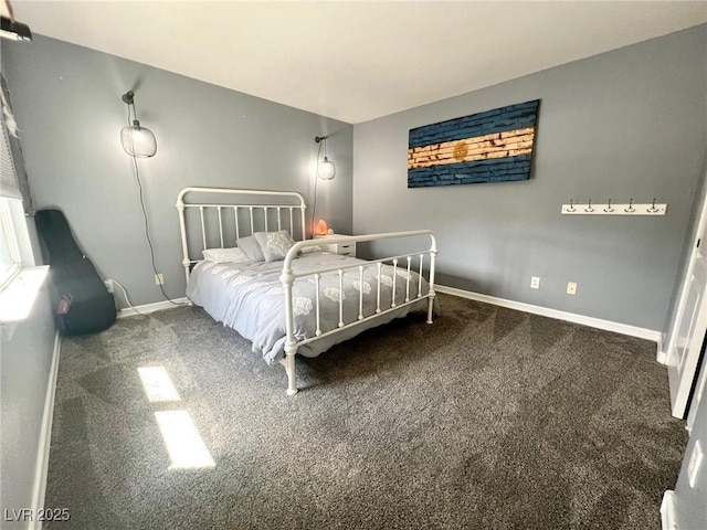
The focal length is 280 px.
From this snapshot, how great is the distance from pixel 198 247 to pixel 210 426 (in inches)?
82.2

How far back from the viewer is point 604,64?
2.25 m

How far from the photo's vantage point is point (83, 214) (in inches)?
93.6

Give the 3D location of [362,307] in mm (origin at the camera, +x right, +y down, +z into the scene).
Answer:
(66, 299, 2004)

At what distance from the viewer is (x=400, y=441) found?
51.7 inches

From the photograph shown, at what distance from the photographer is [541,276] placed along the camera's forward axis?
277 cm

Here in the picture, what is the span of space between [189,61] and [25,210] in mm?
1691

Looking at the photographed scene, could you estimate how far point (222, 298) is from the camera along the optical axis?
219 cm

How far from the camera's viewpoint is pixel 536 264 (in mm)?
2785

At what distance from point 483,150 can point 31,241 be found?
3.76 meters

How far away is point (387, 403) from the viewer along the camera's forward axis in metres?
1.56

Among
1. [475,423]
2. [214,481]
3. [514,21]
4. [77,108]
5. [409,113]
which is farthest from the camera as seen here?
[409,113]

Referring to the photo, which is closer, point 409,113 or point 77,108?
point 77,108

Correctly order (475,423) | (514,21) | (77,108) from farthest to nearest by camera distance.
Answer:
(77,108)
(514,21)
(475,423)

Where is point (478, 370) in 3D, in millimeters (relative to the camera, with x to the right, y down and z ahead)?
(824, 693, 1871)

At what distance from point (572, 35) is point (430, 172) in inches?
62.8

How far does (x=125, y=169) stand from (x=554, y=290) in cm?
408

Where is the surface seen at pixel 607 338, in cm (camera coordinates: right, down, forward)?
(205, 59, 230)

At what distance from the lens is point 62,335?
2219 millimetres

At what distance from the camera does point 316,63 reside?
8.05 feet

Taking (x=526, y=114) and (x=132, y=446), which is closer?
(x=132, y=446)

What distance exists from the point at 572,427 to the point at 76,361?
117 inches

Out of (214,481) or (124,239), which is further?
(124,239)
